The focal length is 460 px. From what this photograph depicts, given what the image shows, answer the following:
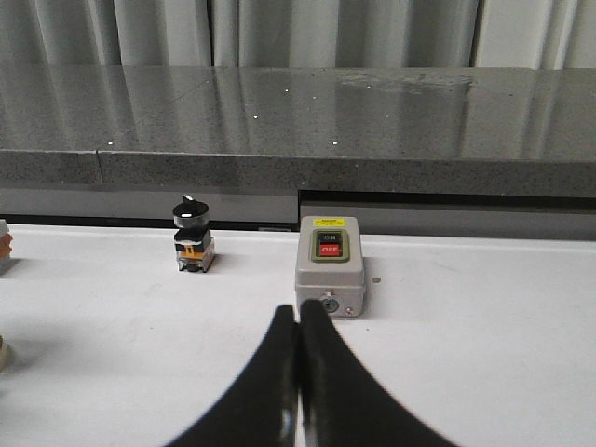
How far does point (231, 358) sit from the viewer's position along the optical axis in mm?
358

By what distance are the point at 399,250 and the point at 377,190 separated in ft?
0.23

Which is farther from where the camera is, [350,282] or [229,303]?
[229,303]

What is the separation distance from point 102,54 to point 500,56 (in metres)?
0.89

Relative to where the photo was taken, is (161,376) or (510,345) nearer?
(161,376)

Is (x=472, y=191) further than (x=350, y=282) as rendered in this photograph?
Yes

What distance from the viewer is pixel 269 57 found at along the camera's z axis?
1.06 metres

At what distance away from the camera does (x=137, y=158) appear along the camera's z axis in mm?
503

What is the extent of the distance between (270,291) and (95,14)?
34.85 inches

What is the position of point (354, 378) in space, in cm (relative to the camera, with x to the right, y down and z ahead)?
(1.0, 2.8, 7.8)

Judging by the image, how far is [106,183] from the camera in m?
0.52

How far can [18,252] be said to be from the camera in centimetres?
50.2

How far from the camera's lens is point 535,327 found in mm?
386

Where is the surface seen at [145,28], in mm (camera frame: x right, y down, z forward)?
(-338, -418, 1047)

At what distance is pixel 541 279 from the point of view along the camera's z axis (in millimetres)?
447

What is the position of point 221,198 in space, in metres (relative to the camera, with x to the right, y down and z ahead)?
(-0.086, -0.016, 0.535)

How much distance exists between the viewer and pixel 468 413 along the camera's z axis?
0.31m

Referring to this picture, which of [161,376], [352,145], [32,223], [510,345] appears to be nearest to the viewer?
[161,376]

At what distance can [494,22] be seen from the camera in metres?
0.97

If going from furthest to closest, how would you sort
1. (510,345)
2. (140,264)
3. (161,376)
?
(140,264)
(510,345)
(161,376)

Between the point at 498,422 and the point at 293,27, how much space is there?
937 millimetres

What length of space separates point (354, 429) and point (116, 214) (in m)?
0.54

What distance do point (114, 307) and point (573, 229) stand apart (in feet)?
1.58
